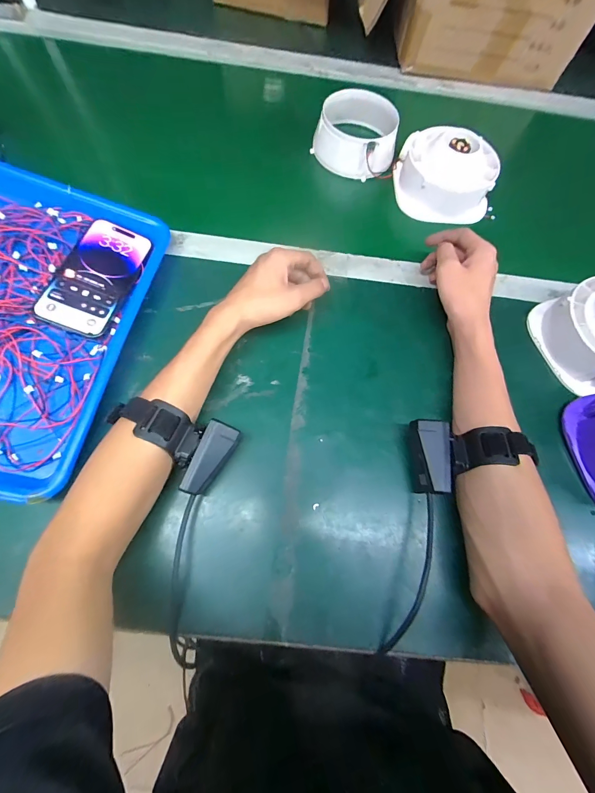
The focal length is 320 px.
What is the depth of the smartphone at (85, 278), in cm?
36.5
